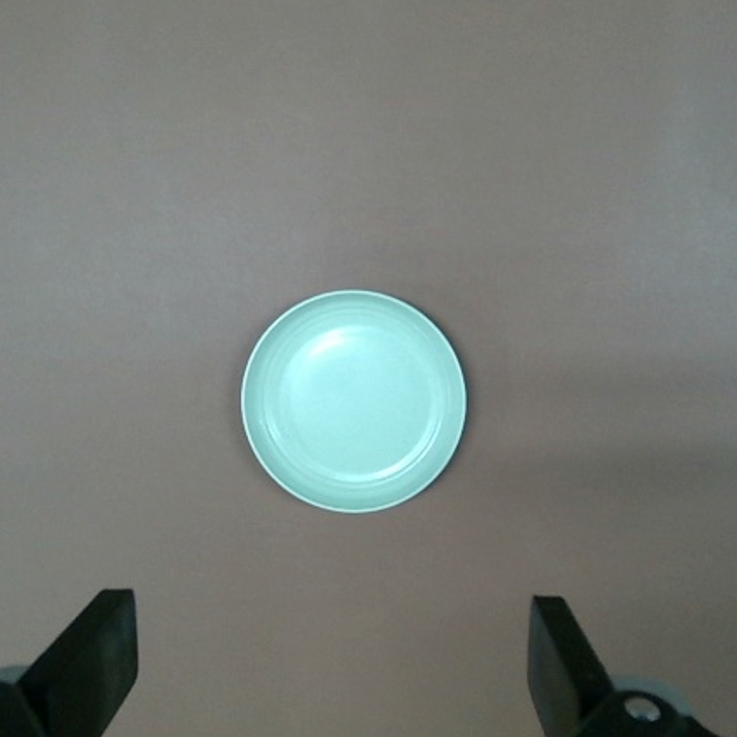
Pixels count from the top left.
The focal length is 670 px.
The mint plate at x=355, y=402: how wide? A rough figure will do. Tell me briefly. The mint plate at x=355, y=402: about 8 inches.
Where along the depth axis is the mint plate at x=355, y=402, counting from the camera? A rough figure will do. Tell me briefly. 24 inches from the camera.
